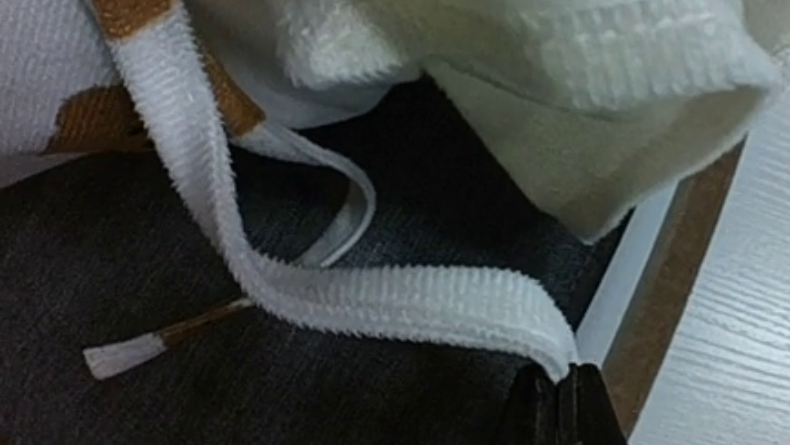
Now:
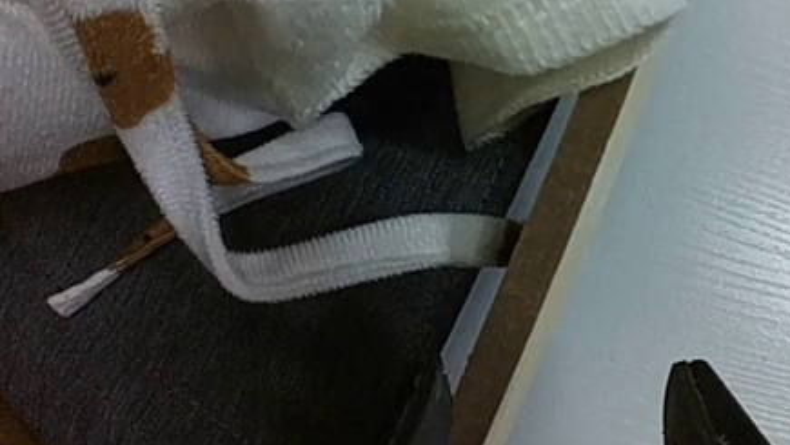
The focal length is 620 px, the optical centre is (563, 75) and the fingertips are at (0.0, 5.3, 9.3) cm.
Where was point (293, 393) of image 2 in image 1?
out of view
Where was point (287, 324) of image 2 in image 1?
[362, 416]
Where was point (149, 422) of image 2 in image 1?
out of view
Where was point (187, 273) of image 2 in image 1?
[251, 359]
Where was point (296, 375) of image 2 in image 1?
out of view
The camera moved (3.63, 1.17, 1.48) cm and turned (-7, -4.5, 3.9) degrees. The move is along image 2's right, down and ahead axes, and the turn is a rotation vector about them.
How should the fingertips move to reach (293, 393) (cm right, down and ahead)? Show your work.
Same point in image 1: out of view, so can't triangulate
Depth ≈ 14.0 cm
Right of the camera ≈ -7.2 cm
Down from the camera ≈ 8.5 cm
From the fingertips = (right, down, depth) − fingertips = (-7.2, 8.5, 14.0) − (0.0, 5.3, 9.3) = (-7.2, 3.2, 4.7) cm
Between the fingers? no
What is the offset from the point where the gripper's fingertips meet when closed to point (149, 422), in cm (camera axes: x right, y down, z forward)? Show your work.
Same point in image 1: out of view, so can't triangulate
Depth ≈ 13.5 cm
Right of the camera ≈ -12.3 cm
Down from the camera ≈ 10.3 cm
From the fingertips = (right, down, depth) − fingertips = (-12.3, 10.3, 13.5) − (0.0, 5.3, 9.3) = (-12.3, 5.0, 4.2) cm
Between the fingers? no
